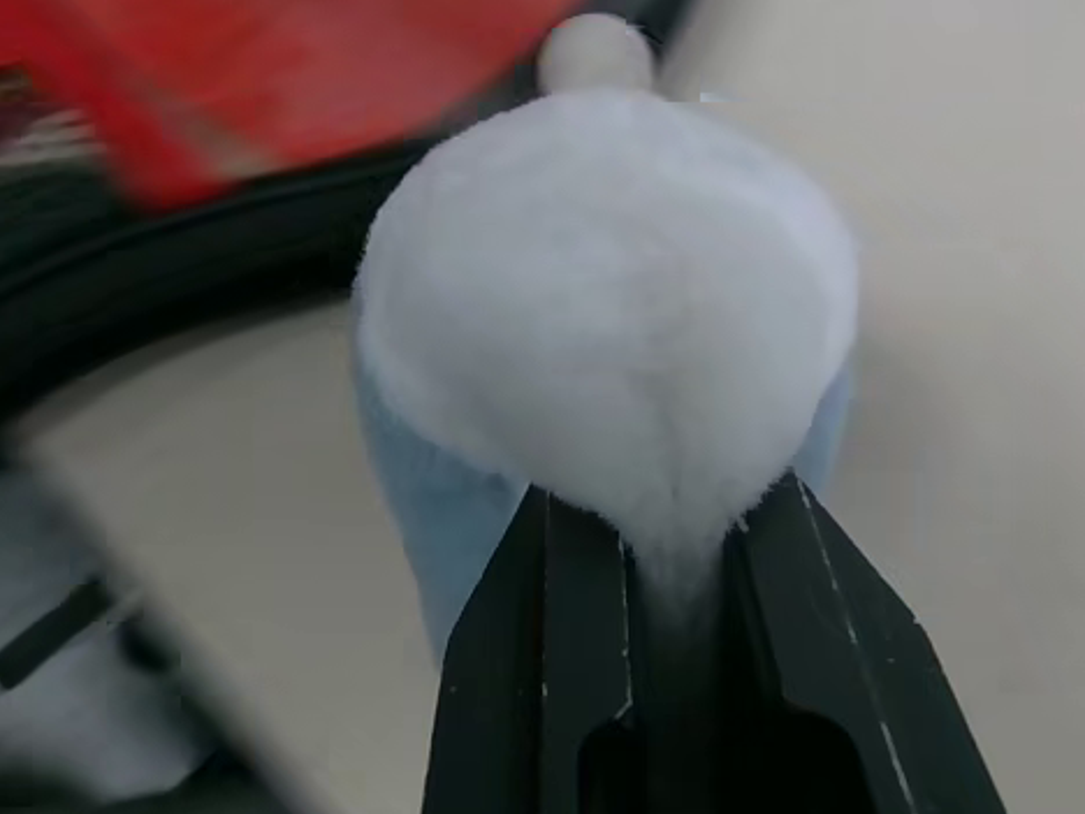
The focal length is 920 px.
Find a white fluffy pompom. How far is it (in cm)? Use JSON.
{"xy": [610, 293], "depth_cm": 7.0}
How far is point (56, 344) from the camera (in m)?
0.15
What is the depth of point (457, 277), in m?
0.08
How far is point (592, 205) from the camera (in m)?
0.07
